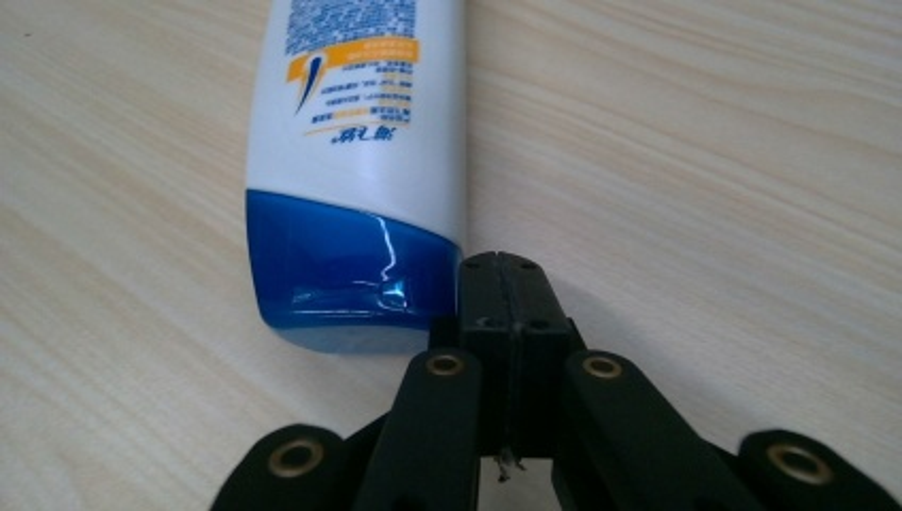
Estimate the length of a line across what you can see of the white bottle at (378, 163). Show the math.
Real span: about 5.6 cm
Opposite edges: (247, 163), (464, 163)
Apparent span = 464 - 247 = 217 px
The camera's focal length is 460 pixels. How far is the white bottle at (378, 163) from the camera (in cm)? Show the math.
Distance from the camera = focal length * real span / apparent span = 460 * 5.6 / 217 = 11.9 cm
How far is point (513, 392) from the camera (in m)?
0.078
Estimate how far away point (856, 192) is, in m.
0.127
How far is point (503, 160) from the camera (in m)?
0.139
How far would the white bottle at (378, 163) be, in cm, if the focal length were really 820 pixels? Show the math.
Distance from the camera = focal length * real span / apparent span = 820 * 5.6 / 217 = 21.2 cm
